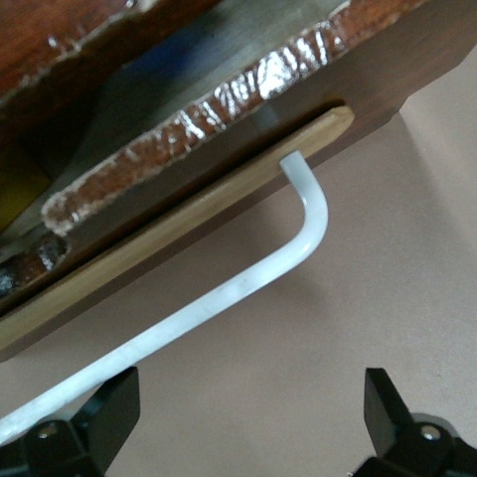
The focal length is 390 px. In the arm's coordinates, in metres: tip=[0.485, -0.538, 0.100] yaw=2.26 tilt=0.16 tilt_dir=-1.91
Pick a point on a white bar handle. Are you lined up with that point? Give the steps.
White bar handle: pixel (282, 260)
Spot straight below the gripper: (275, 338)
Gap right in the image ≈ 0.018 m
Gap up in the image ≈ 0.054 m
Image right, in the arm's axes = (cos(yaw), sin(yaw)) = (cos(2.26), sin(2.26)) = (-0.636, 0.772)
Image up, in the arm's axes = (-sin(yaw), cos(yaw)) = (-0.772, -0.636)
Move = gap right × image right + gap up × image up = 0.018 × (-0.636, 0.772) + 0.054 × (-0.772, -0.636) = (-0.053, -0.020) m
New position = tip + move = (0.485, -0.538) + (-0.053, -0.020) = (0.432, -0.558) m
Length of the move = √((-0.053)² + (-0.020)²) = 0.057 m
Lined up (within 0.02 m)? 0.057 ≥ 0.02, so no
